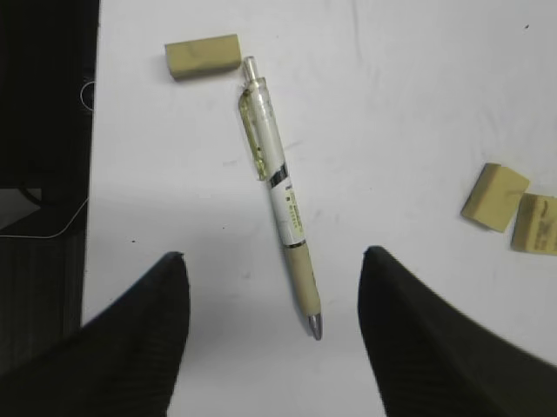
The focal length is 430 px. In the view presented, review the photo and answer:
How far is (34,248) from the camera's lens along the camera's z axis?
2.777ft

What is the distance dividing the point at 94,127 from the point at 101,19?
0.159 feet

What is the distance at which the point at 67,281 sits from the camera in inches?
34.13

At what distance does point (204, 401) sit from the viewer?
0.730ft

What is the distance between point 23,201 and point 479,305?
0.66 m

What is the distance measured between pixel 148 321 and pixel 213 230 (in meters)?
0.13

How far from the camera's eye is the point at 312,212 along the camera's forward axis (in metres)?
0.22

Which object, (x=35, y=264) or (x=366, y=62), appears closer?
(x=366, y=62)

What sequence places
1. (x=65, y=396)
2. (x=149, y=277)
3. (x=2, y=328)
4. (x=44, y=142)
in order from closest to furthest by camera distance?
(x=65, y=396) → (x=149, y=277) → (x=44, y=142) → (x=2, y=328)

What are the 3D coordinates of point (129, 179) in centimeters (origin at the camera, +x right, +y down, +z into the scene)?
(-7.2, -0.6, 20.4)

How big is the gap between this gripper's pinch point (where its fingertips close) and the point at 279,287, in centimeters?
10.3

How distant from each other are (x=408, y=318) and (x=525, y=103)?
195 millimetres

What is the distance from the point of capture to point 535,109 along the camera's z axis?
23.4cm

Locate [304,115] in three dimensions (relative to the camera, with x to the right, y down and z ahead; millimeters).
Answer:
(12, -38, 214)

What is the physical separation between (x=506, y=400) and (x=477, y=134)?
0.648ft

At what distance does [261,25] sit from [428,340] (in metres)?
0.17

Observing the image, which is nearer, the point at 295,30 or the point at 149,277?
the point at 149,277

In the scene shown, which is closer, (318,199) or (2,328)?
(318,199)

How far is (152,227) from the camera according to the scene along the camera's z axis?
0.683 feet

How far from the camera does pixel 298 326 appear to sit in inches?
8.89

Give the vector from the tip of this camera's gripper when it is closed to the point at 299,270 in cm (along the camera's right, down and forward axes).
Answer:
(1.1, 1.4, 9.2)

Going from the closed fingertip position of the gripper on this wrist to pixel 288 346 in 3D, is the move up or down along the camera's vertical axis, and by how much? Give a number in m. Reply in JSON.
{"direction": "down", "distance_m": 0.056}

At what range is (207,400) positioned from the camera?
223 millimetres

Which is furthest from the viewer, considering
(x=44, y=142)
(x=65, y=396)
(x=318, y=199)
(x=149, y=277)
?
(x=44, y=142)

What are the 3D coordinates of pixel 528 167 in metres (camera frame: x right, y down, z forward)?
(0.137, -0.014, 0.237)

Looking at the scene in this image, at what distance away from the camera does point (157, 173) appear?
0.21m

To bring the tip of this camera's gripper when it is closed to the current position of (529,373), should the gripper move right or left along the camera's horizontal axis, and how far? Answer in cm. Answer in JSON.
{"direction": "right", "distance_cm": 3.9}
